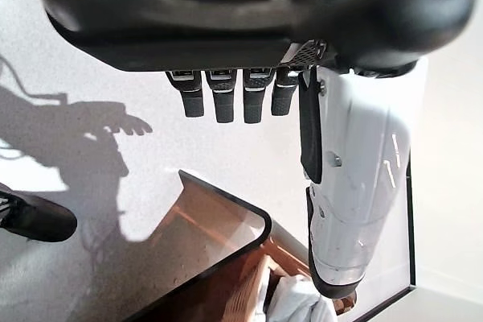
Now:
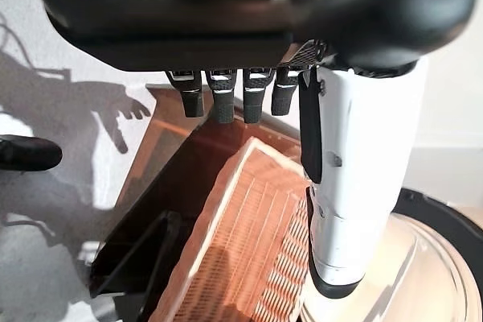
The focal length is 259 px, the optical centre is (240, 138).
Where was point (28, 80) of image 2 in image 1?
[76, 147]
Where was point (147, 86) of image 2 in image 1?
[180, 172]
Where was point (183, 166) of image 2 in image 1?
[208, 286]
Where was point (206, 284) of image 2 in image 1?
out of view
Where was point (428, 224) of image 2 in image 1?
out of view
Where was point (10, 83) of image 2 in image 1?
[60, 146]
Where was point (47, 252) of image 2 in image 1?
out of view
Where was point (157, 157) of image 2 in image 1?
[166, 248]
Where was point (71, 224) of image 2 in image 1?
[51, 311]
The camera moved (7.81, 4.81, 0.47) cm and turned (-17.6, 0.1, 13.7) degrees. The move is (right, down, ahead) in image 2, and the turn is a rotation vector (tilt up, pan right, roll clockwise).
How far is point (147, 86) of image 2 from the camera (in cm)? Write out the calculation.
In image 1: (180, 172)
Lens distortion: small
With the camera's turn undone = (180, 172) rotated by (17.6, -0.1, -13.7) degrees = (180, 106)
Shift in x = 180 - 147 = 33 px
Pixels from centre = 180 - 240 = -60 px
Depth = (focal length * move right - pixels from centre * move ahead) / shift = (259 * 7.81 - (-60) * 0.47) / 33 = (2022.79 - (-28.2)) / 33 = 2050.99 / 33 = 62.2 cm
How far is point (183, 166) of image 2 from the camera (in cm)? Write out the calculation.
In image 1: (208, 286)
Lens distortion: small
With the camera's turn undone = (208, 286) rotated by (17.6, -0.1, -13.7) degrees = (234, 197)
Shift in x = 234 - 183 = 51 px
Pixels from centre = 234 - 240 = -6 px
Depth = (focal length * move right - pixels from centre * move ahead) / shift = (259 * 7.81 - (-6) * 0.47) / 51 = (2022.79 - (-2.82)) / 51 = 2025.61 / 51 = 39.7 cm
